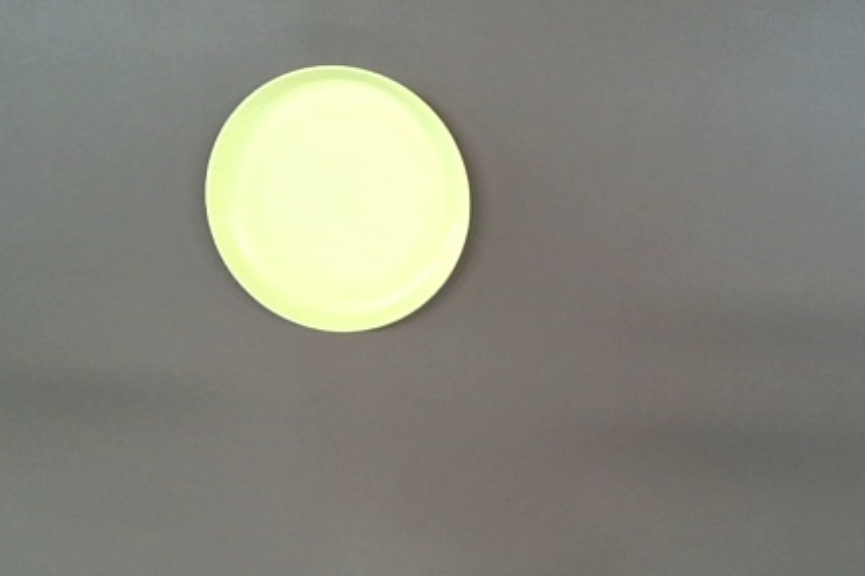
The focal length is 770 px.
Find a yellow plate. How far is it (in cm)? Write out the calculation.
Position in the image: (339, 183)
Opposite edges: (337, 66), (337, 330)
Apparent size = 330 - 66 = 264 px
Physical size ~ 18.4 cm
Depth = focal length * physical size / apparent size = 770 * 18.4 / 264 = 53.7 cm
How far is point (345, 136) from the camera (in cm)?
53.6
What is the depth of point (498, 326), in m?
0.580
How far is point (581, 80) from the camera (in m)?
0.529
